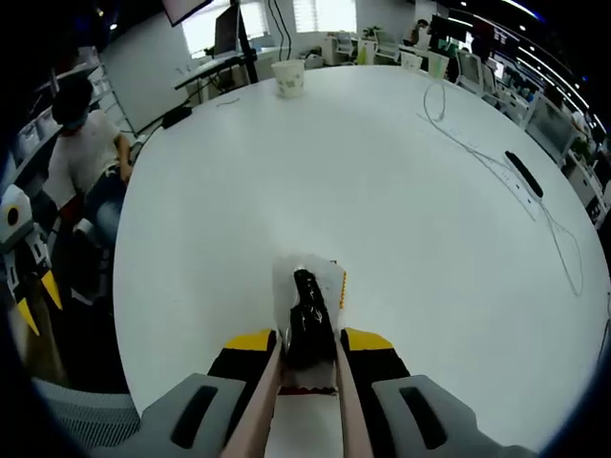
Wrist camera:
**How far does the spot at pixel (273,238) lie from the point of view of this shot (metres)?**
0.181

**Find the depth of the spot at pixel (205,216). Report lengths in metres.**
0.203

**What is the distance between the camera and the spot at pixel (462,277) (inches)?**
5.6

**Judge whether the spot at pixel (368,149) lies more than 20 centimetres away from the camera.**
Yes

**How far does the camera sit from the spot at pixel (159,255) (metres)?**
0.182

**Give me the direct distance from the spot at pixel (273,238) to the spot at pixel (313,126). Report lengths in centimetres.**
20.3

